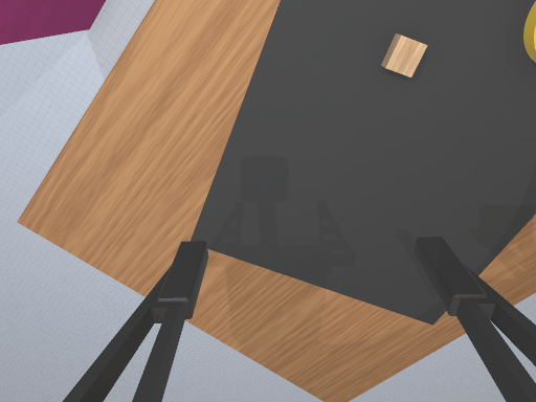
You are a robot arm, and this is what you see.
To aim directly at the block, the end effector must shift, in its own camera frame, up.
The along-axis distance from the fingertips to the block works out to 0.288 m.
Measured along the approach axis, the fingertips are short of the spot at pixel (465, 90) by 0.307 m.
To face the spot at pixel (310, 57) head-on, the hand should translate 0.025 m to the right and 0.030 m up.
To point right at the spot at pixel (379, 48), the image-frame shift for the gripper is up.
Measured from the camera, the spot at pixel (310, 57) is 0.380 m away.
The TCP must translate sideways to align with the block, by 0.115 m to the right.
